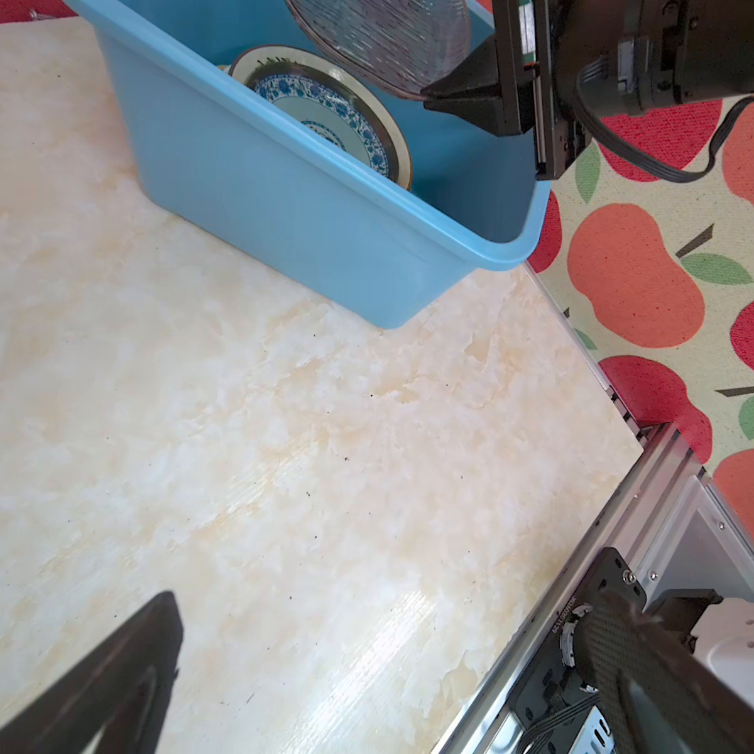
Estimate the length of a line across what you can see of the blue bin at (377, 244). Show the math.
Actual span: about 28.5 cm
Edges: (97, 37), (517, 263)
Span in pixels = sqrt((517 - 97)^2 + (263 - 37)^2) = 477 px
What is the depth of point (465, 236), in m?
0.273
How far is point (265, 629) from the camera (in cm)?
32.7
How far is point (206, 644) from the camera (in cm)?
30.9
